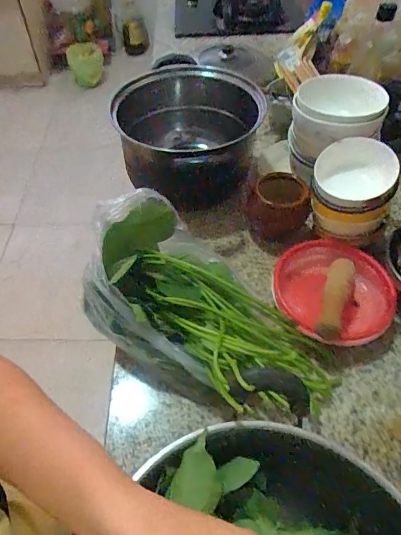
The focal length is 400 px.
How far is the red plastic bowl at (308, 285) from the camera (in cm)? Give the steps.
Opposite edges: (271, 292), (396, 292)
Actual span ≈ 19.9 cm
Span in pixels = 396 - 271 = 125 px
Distance from the camera = focal length × actual span / span in pixels = 400 × 19.9 / 125 = 63.7 cm
